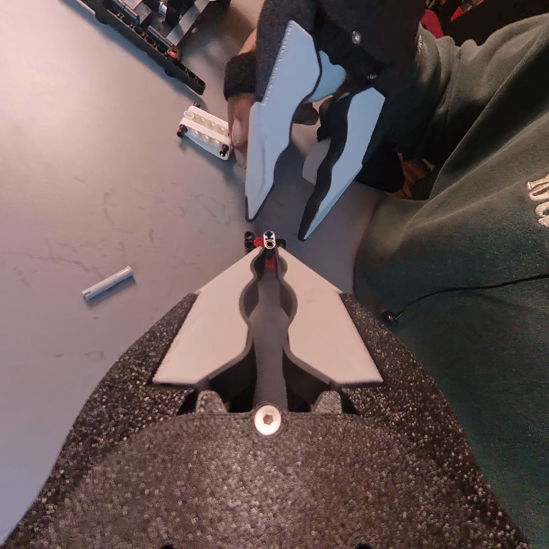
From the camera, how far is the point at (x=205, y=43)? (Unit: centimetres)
22.1 centimetres
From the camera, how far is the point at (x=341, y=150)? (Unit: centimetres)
14.9 centimetres
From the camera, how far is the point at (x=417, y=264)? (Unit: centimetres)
20.5 centimetres
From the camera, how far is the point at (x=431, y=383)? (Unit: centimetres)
6.4 centimetres
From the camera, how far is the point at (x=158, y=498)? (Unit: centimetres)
4.1 centimetres
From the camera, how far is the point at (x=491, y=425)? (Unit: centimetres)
14.9 centimetres
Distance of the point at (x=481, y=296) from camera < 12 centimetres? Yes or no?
No
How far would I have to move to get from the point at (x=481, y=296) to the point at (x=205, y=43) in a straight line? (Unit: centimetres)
32.6 centimetres
